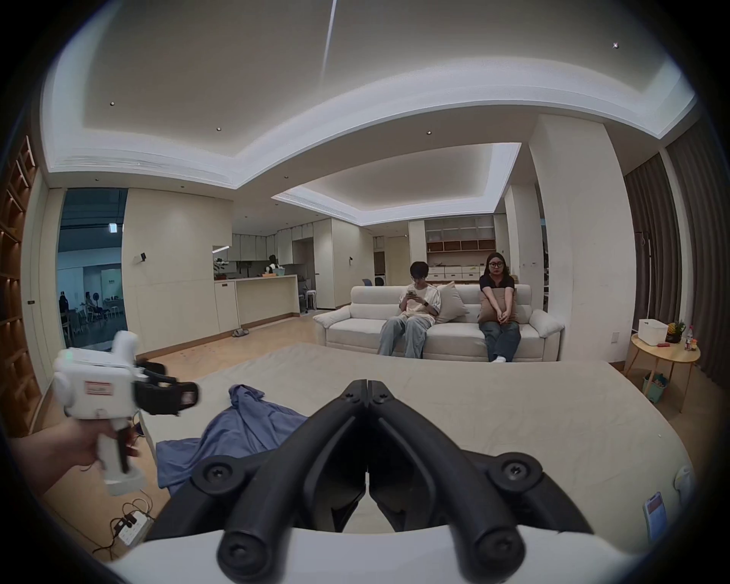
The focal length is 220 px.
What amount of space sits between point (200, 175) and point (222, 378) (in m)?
2.84

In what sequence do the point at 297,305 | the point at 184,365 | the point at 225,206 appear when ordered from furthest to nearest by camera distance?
the point at 297,305
the point at 225,206
the point at 184,365

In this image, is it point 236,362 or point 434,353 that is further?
point 236,362

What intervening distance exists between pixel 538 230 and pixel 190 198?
219.29 inches

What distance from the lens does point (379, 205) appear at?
17.055 feet

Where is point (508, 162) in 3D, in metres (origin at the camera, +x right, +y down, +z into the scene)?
(2.083, -1.881, 2.321)

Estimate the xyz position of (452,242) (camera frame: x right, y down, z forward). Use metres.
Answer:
(2.375, -1.357, 5.470)

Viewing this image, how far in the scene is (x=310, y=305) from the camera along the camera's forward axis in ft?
19.13

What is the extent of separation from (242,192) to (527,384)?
12.892 feet

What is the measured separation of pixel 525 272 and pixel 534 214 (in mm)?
1004

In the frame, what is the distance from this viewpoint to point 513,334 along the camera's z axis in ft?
4.92

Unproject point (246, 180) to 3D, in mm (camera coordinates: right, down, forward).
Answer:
(-1694, -1605, 2550)

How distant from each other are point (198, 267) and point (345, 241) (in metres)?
3.92

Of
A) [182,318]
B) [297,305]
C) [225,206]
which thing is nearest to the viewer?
[182,318]

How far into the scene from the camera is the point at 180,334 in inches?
92.78

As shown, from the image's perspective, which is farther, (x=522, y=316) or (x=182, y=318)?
(x=182, y=318)

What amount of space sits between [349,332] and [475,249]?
14.641 feet

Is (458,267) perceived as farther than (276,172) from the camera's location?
Yes

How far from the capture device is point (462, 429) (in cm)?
52.0

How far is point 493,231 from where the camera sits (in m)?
4.87

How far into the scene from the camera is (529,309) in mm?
1925

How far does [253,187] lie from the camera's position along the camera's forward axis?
9.111 feet

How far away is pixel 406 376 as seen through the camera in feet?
3.04
